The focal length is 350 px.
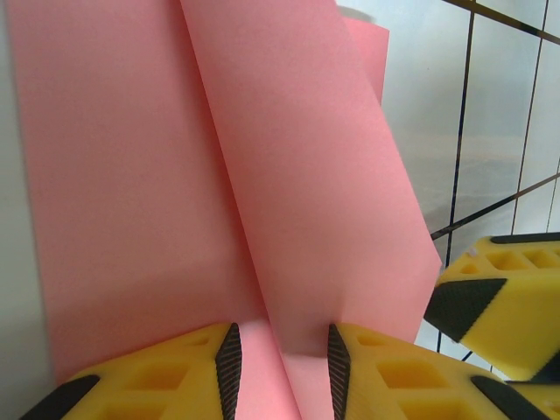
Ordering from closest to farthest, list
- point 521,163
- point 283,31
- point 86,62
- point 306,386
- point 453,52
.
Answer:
point 86,62 → point 283,31 → point 306,386 → point 453,52 → point 521,163

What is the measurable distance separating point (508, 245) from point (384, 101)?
0.228 ft

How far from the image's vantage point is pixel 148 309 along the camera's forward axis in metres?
0.076

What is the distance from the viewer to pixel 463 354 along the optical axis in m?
0.222

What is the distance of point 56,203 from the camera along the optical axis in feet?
0.203

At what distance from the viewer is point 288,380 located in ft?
0.354

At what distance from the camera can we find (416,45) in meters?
0.126

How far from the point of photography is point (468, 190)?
18.0cm

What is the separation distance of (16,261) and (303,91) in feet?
0.230

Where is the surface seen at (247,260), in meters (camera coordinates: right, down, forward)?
(-0.008, 0.013, 0.090)

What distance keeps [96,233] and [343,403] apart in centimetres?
6.4

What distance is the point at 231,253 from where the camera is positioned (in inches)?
3.42

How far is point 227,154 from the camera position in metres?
0.083

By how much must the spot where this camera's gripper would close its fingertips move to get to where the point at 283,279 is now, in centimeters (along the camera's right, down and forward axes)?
(0.0, -1.6, 0.1)

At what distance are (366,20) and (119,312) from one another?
10.6cm

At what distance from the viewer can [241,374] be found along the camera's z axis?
0.097m

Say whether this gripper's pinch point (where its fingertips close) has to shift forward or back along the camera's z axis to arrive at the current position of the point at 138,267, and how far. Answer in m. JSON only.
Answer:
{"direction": "back", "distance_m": 0.021}

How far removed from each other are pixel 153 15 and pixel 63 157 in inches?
1.25

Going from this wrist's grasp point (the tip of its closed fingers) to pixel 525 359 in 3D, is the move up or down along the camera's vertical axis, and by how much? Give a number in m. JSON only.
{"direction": "down", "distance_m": 0.020}

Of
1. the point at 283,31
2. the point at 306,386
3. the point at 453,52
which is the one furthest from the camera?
the point at 453,52

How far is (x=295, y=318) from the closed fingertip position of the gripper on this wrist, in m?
0.007

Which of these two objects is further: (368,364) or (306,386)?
(306,386)

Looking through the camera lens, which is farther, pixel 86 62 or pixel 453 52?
pixel 453 52

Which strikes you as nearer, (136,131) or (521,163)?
(136,131)

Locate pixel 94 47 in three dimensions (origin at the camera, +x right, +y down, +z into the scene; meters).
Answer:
(-0.033, -0.029, 0.060)

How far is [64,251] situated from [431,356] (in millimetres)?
75

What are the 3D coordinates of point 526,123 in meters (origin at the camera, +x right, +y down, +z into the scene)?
(0.159, -0.057, 0.220)
